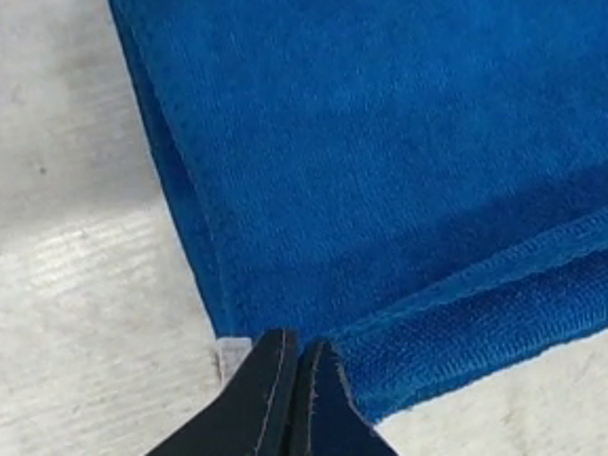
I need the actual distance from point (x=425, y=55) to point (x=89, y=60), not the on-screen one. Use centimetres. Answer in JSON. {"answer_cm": 8.4}
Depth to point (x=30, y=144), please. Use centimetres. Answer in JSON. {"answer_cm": 21.3}
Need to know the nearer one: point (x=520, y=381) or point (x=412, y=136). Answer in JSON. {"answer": "point (x=412, y=136)"}
